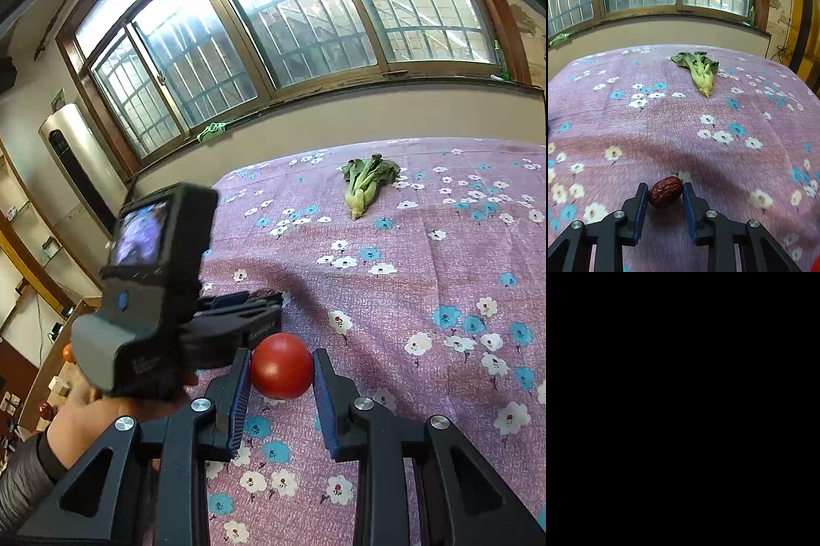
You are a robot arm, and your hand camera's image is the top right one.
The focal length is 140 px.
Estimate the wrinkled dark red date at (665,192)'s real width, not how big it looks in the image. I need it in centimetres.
2.2
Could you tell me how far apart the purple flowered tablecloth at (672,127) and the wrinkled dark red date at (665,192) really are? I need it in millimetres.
91
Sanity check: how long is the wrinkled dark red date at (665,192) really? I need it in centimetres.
3.2
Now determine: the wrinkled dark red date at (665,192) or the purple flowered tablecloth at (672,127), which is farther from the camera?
purple flowered tablecloth
